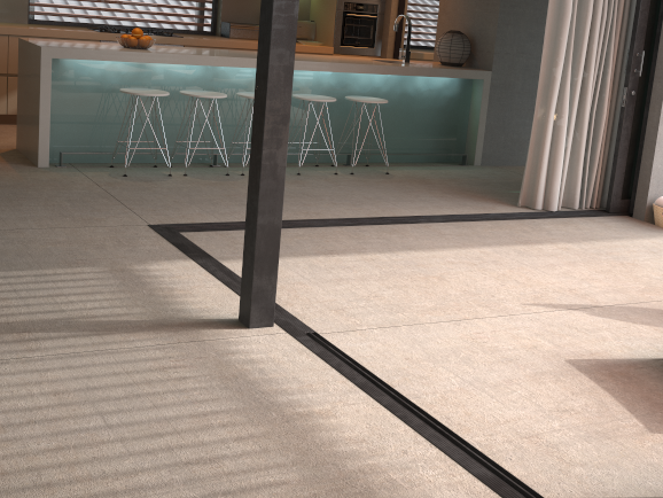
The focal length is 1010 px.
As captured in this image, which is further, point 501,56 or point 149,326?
point 501,56

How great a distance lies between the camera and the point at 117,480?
123 inches

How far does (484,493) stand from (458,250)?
3253mm

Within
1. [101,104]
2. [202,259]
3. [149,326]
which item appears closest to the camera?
[149,326]

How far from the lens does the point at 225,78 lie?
27.4 ft

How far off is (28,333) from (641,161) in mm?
5183

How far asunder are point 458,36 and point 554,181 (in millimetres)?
2377

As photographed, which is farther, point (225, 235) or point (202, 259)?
point (225, 235)

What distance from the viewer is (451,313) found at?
5091 millimetres

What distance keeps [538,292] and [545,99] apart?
2.45 m

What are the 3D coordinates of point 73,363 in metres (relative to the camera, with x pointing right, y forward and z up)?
(-1.00, 4.00, -0.44)

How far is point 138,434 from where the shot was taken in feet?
11.3

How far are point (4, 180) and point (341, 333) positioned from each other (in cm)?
348

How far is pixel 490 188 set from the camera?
847cm

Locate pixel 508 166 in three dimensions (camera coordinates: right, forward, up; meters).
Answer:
(1.71, 9.70, 0.79)

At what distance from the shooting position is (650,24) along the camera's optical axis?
25.0 ft

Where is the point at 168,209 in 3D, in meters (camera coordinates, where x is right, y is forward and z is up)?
(-1.07, 6.70, 0.26)

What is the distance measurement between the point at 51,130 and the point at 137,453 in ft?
16.4

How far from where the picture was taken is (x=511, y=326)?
4.97 metres

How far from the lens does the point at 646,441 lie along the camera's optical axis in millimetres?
3777

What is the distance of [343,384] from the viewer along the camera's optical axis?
13.2ft

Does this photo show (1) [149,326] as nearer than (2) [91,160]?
Yes

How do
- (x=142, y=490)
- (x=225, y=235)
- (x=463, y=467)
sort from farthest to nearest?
(x=225, y=235)
(x=463, y=467)
(x=142, y=490)
